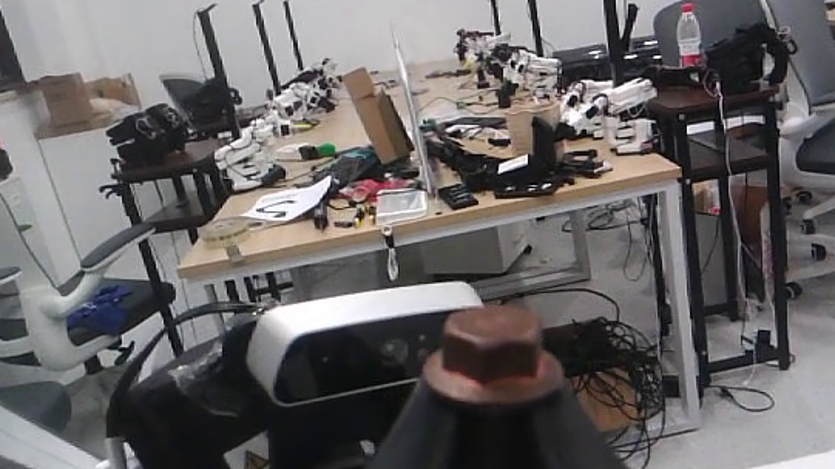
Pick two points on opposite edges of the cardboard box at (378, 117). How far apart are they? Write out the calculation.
Actual size ≈ 27.5 cm
Edge pixels: (356, 71), (399, 158)
Size in the image = √((399 − 356)² + (158 − 71)²) = 97 px
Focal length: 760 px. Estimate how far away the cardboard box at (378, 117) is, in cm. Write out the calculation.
Distance from the camera = focal length × actual size / size in the image = 760 × 27.5 / 97 = 215.5 cm
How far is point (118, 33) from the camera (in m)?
3.928
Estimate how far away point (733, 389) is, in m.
2.176
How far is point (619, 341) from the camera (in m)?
2.172
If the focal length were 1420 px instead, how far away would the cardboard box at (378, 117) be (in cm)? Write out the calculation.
Distance from the camera = focal length × actual size / size in the image = 1420 × 27.5 / 97 = 402.6 cm
